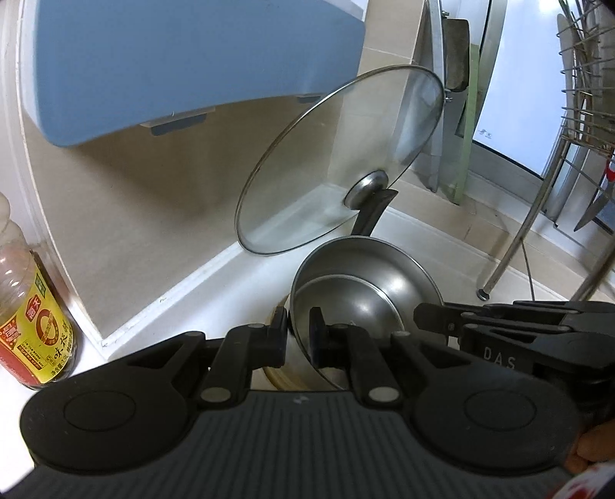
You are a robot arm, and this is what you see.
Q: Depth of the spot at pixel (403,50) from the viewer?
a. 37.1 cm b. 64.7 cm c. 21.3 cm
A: a. 37.1 cm
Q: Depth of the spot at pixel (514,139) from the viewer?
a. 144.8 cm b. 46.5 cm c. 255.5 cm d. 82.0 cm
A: b. 46.5 cm
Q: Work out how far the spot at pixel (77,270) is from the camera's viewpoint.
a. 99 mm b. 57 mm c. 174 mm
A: c. 174 mm
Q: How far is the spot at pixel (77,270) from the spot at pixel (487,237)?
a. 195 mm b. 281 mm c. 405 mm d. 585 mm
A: d. 585 mm
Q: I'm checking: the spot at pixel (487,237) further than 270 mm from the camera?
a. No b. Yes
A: b. Yes
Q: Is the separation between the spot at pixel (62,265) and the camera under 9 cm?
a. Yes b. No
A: b. No
